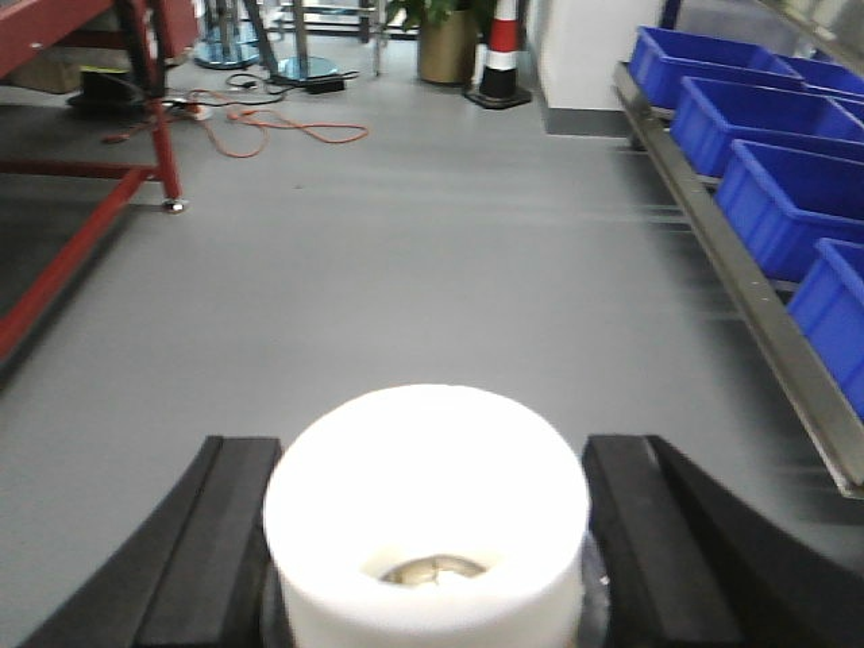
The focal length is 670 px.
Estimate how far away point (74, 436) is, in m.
1.498
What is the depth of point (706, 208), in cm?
173.5
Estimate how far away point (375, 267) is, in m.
2.036
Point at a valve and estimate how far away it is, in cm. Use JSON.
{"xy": [427, 506], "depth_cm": 12.1}
